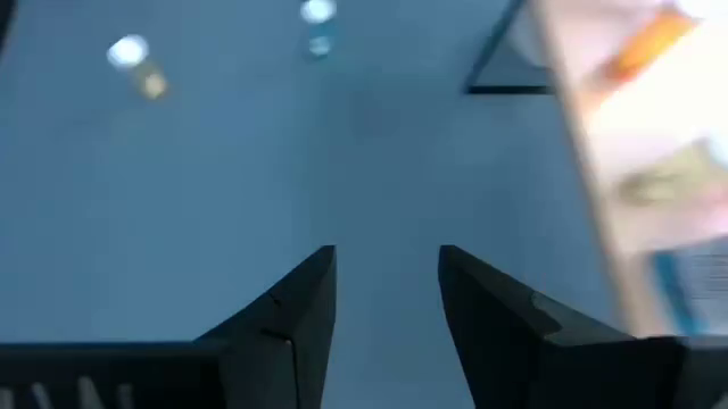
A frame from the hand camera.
You're trying to reach the white cap @ 127,52. Move left or right?
Answer:
left
Robot self-check: advance 0.5 m in gripper direction; still short of the white cap @ 127,52?
Answer:
no
